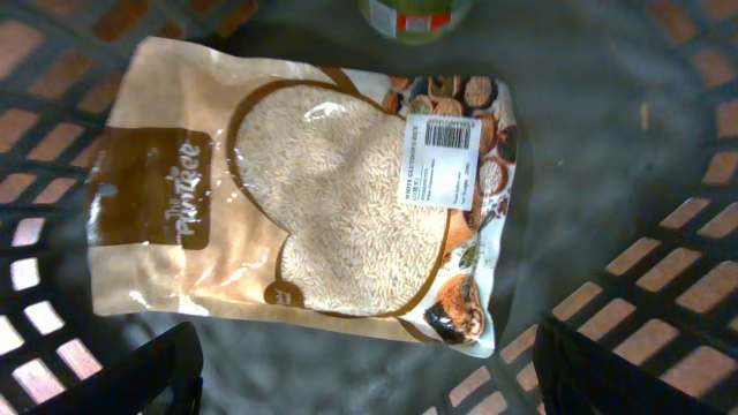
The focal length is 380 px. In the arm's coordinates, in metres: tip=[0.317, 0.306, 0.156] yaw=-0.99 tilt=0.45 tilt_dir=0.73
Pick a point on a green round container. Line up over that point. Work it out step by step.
Green round container: pixel (413, 22)
Spot straight below the gripper: (381, 268)
Gap right in the image: about 0.015 m
Gap up in the image: about 0.128 m
Image right, in the arm's axes = (cos(yaw), sin(yaw)) = (cos(-0.99), sin(-0.99)) = (0.549, -0.836)
Image up, in the arm's axes = (-sin(yaw), cos(yaw)) = (0.836, 0.549)
Move = gap right * image right + gap up * image up = 0.015 * (0.549, -0.836) + 0.128 * (0.836, 0.549) = (0.115, 0.058) m
Goal = tip + move = (0.317, 0.306) + (0.115, 0.058) = (0.432, 0.364) m
Length of the move = sqrt(0.115^2 + 0.058^2) = 0.129 m
Lined up to begin with (within 0.02 m)? 0.129 >= 0.02, so no
